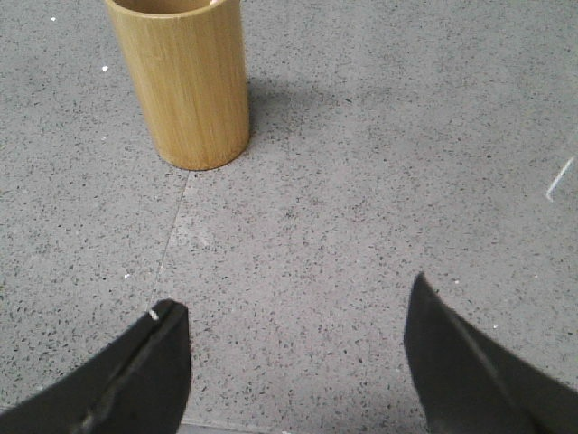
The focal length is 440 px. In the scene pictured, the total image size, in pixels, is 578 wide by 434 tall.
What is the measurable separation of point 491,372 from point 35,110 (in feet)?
1.39

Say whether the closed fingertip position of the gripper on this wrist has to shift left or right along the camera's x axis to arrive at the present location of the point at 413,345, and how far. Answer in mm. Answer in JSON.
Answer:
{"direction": "right", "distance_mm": 28}

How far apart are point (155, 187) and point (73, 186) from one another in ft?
0.21

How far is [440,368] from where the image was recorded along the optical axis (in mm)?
92

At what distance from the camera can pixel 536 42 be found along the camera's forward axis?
1.461ft

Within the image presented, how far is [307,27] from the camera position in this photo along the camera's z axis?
18.27 inches

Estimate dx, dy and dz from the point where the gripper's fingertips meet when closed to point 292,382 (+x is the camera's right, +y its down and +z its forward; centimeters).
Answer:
(0.0, 7.1, 14.3)

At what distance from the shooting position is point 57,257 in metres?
0.31

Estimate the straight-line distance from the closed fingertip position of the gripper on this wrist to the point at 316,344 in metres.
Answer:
0.17

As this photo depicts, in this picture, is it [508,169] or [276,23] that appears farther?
[276,23]

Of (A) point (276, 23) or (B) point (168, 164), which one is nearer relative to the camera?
(B) point (168, 164)

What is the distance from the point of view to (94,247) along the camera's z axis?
313 millimetres

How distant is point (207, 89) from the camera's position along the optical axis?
291 mm

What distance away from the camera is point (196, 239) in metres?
0.32

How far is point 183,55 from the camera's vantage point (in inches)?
10.50

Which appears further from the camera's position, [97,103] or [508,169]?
[97,103]

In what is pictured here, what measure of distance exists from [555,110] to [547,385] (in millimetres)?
387

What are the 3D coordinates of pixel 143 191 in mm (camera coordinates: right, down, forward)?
(-109, -12, 341)

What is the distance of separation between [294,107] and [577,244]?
0.24m

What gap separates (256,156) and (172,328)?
26.8cm

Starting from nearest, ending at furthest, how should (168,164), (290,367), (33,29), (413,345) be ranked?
(413,345) → (290,367) → (168,164) → (33,29)

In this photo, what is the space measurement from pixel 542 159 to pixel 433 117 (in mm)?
91

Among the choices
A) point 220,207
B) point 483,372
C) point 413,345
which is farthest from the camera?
point 220,207

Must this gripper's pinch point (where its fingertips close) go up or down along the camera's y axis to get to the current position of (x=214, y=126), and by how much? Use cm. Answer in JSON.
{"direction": "up", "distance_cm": 8.9}

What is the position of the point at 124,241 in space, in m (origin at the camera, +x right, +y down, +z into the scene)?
(-0.114, 0.025, 0.315)

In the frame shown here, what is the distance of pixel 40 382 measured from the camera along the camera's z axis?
26.1 centimetres

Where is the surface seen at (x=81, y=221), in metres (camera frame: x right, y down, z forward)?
(-0.149, 0.011, 0.326)
